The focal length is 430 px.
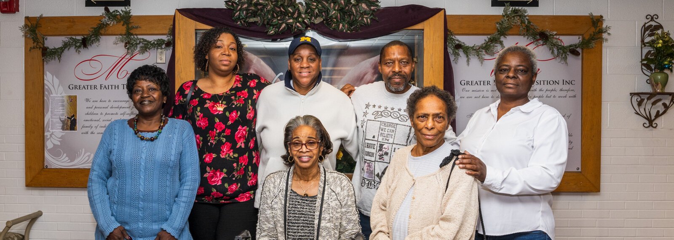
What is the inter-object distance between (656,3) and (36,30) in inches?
214

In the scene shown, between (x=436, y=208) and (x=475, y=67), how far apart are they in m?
2.16

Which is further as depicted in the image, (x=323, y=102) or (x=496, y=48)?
(x=496, y=48)

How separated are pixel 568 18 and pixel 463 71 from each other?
3.24 ft

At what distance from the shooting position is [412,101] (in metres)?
2.15

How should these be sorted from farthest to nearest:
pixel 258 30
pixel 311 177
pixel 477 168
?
pixel 258 30, pixel 311 177, pixel 477 168

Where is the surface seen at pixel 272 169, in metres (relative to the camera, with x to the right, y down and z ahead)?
(-0.39, 0.30, 2.62)

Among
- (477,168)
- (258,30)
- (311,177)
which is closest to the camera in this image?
(477,168)

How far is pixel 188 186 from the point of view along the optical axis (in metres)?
2.41

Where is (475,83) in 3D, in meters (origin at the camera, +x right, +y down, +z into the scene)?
(1.21, -0.32, 3.77)

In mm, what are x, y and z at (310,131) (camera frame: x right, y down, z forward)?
(-139, 62, 2291)

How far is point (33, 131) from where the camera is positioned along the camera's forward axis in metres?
3.85

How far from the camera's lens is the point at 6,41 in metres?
3.89

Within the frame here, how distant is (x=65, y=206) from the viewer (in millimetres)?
3914

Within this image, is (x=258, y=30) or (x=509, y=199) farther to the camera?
(x=258, y=30)

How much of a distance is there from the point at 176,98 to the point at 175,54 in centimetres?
109

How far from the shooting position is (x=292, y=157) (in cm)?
239

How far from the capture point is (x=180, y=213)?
239 centimetres

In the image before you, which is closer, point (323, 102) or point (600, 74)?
point (323, 102)

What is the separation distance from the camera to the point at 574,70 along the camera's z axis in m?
3.74

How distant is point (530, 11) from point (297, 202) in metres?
2.78

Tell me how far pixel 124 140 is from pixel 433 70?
2376 millimetres

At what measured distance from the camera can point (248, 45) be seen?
3719 mm
